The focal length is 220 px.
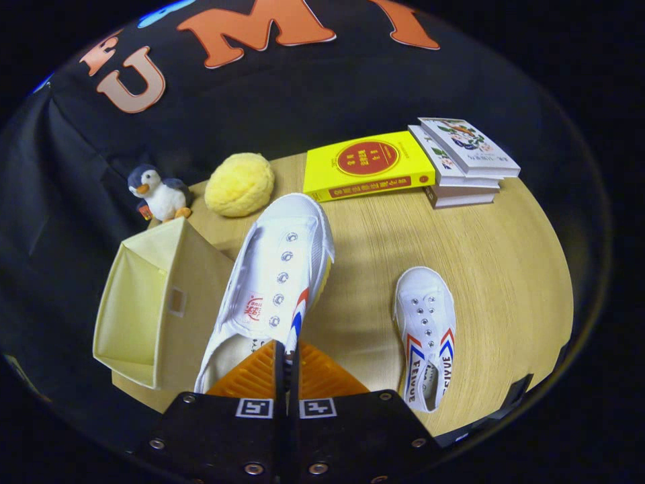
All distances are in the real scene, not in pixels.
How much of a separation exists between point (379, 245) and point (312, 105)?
1.581 feet

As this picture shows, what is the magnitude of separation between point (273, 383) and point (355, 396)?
1.59 inches

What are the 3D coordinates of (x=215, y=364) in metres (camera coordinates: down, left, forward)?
(0.104, 0.075, 0.124)

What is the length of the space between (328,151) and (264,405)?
21.59 inches

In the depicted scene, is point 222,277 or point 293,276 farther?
point 222,277

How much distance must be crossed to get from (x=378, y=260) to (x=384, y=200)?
0.506 feet

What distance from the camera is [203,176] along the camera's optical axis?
771mm

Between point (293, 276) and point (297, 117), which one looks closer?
point (293, 276)

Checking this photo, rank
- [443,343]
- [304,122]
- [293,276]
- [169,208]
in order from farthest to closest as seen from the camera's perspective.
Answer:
[304,122], [169,208], [443,343], [293,276]

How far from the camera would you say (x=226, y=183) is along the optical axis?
40.4cm

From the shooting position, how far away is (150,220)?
2.700ft

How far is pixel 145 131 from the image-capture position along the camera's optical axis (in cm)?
52.6

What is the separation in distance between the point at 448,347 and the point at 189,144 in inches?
36.67

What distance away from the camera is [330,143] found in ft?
2.076

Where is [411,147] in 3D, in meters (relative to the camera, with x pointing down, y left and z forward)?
(-0.232, -0.200, 0.410)

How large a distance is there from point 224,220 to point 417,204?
442 millimetres

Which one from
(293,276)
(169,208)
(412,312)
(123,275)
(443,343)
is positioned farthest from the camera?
(169,208)

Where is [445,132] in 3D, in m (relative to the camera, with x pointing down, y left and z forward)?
(-0.294, -0.304, 0.396)

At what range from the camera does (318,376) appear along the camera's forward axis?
0.090 m

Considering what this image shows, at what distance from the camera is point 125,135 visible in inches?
20.12

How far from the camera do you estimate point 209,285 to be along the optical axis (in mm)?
295

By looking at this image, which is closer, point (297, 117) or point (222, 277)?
point (222, 277)

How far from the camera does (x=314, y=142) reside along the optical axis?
0.630m
